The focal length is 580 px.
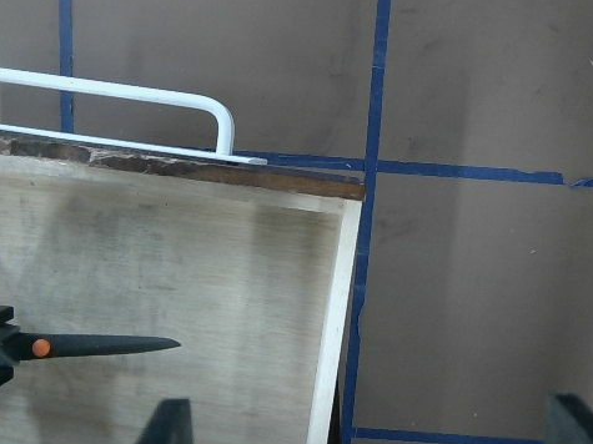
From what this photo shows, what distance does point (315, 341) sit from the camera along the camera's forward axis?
363 mm

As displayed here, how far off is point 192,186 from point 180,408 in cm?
17.0

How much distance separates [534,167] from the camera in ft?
1.46

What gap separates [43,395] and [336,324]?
194mm

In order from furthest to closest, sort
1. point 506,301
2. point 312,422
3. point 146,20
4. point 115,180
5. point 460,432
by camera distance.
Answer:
point 460,432, point 506,301, point 146,20, point 312,422, point 115,180

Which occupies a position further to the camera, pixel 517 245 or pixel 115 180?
pixel 517 245

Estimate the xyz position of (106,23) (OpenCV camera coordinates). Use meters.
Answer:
(-0.145, -0.152, 0.441)

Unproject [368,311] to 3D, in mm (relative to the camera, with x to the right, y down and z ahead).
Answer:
(61, 75, 487)

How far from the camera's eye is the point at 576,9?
41.3 centimetres

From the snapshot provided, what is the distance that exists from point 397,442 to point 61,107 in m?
0.40

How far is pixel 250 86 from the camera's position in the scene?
0.45 metres

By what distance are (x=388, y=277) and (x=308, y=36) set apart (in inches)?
8.00

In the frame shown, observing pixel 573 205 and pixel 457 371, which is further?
pixel 457 371

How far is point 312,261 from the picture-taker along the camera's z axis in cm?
35.4

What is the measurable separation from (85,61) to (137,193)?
0.16 metres

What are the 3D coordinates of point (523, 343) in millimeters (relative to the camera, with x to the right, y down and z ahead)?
(191, 103, 483)

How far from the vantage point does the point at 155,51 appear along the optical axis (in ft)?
1.46

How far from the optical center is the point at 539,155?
443 millimetres

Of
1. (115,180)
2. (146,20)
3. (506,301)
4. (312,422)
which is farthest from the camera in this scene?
(506,301)

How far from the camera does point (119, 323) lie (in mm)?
363

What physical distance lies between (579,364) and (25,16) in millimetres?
529

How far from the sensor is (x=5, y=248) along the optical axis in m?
0.36
